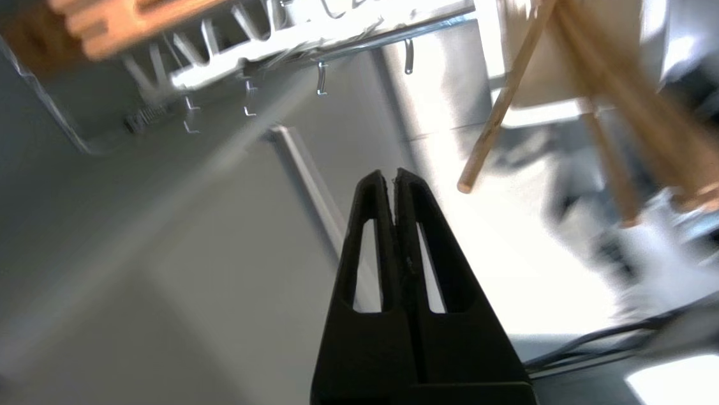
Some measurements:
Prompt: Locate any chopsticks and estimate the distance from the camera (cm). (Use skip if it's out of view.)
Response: (510, 91), 22.0 cm

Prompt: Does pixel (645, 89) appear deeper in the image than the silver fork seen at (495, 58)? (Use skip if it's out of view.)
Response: skip

